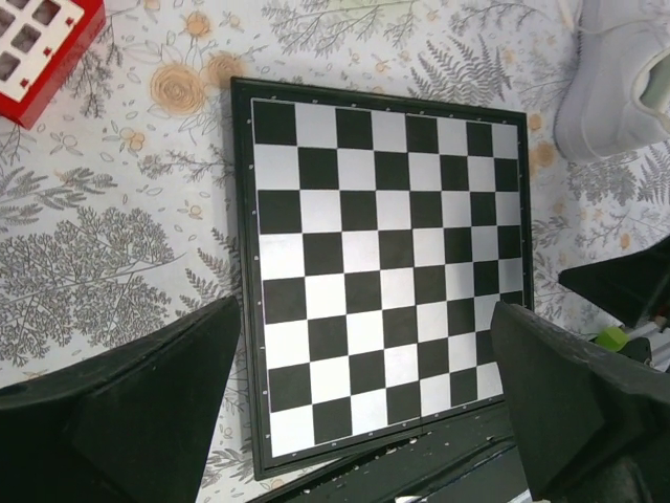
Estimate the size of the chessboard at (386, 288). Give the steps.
Actual size ≈ 31.2 cm
Edge pixels: (378, 95), (393, 439)
Size in the image = √((393 - 378)² + (439 - 95)²) = 344 px
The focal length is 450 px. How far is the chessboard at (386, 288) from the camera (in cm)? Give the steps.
Depth = focal length × actual size / size in the image = 450 × 31.2 / 344 = 40.8 cm
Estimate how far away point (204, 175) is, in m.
0.354
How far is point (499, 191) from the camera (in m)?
0.474
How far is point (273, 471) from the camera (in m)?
0.359
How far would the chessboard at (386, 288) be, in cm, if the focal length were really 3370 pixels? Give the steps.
Depth = focal length × actual size / size in the image = 3370 × 31.2 / 344 = 305.7 cm
